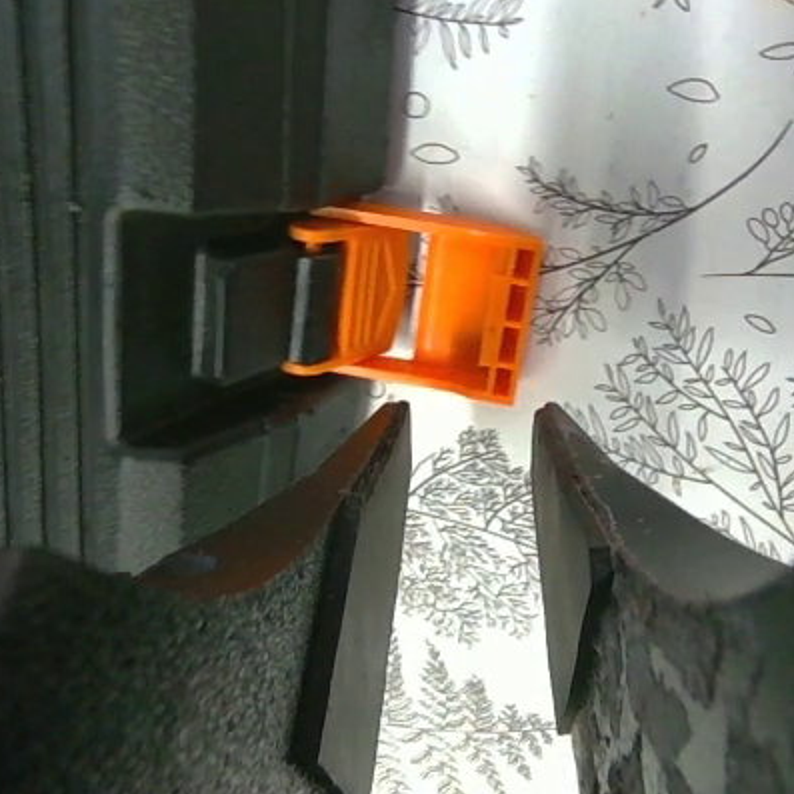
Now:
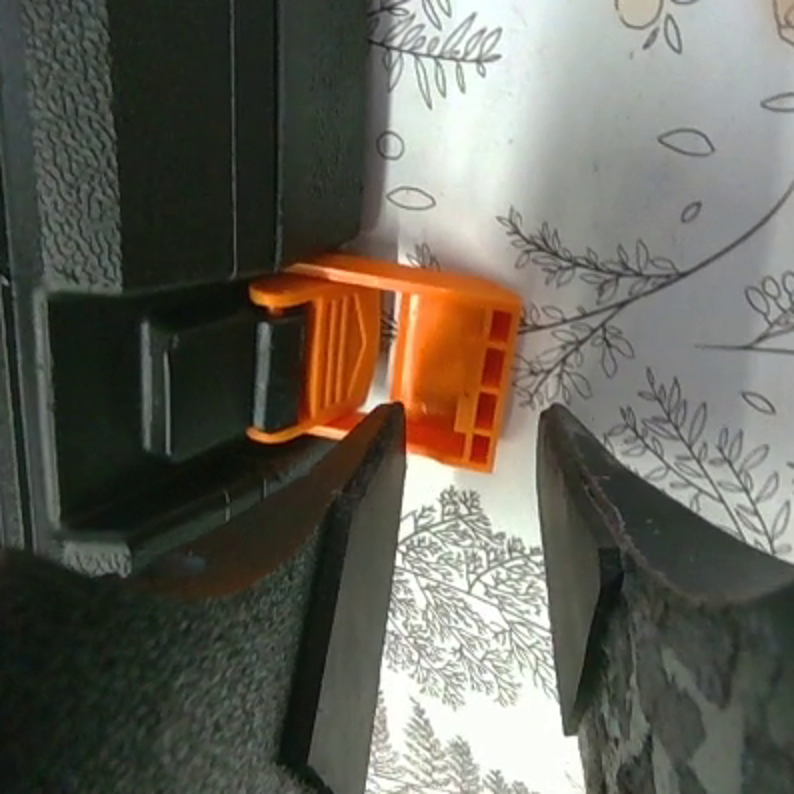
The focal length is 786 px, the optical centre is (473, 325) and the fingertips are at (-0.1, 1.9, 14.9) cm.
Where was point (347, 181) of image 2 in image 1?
[377, 132]
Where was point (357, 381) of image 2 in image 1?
[384, 322]
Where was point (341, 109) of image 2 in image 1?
[373, 65]
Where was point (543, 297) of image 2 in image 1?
[560, 238]
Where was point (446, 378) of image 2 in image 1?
[471, 316]
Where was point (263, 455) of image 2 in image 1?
[297, 389]
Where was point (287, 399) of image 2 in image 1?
[320, 334]
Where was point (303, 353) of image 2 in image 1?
[336, 291]
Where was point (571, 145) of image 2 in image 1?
[587, 97]
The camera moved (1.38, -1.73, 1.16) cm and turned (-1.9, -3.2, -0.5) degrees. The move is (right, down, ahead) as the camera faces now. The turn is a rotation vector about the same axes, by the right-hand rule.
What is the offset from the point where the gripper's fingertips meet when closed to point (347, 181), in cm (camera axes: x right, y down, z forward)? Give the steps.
Match in image 1: (377, 132)
Lens distortion: small
With the camera's turn undone = (377, 132) rotated by (1.9, 3.2, 0.5) degrees = (422, 105)
Shift in y = 105 - 181 = -76 px
Pixels from centre = 105 - 325 = -220 px
Depth = (focal length · move down - pixels from centre · move ahead) / shift = (786 · (-1.73) - (-220) · 1.16) / (-76) = (-1359.78 - (-255.2)) / (-76) = -1104.58 / (-76) = 14.5 cm
Right of the camera = (x - centre x) · depth / focal length = (347 - 473) · 14.5 / 786 = -2.3 cm
Down from the camera = (y - centre y) · depth / focal length = (181 - 325) · 14.5 / 786 = -2.7 cm
Offset = (right, down, depth) - fingertips = (-2.3, -2.7, 14.5) - (-0.1, 1.9, 14.9) = (-2.2, -4.6, -0.4) cm
Between the fingers? no
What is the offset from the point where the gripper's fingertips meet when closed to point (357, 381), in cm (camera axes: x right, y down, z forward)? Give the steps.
Match in image 1: (384, 322)
Lens distortion: small
With the camera's turn undone = (384, 322) rotated by (1.9, 3.2, 0.5) degrees = (428, 295)
Shift in y = 295 - 381 = -86 px
Pixels from centre = 295 - 325 = -30 px
Depth = (focal length · move down - pixels from centre · move ahead) / shift = (786 · (-1.73) - (-30) · 1.16) / (-86) = (-1359.78 - (-34.8)) / (-86) = -1324.98 / (-86) = 15.4 cm
Right of the camera = (x - centre x) · depth / focal length = (357 - 473) · 15.4 / 786 = -2.3 cm
Down from the camera = (y - centre y) · depth / focal length = (381 - 325) · 15.4 / 786 = 1.1 cm
Offset = (right, down, depth) - fingertips = (-2.3, 1.1, 15.4) - (-0.1, 1.9, 14.9) = (-2.2, -0.8, 0.5) cm
Between the fingers? maybe
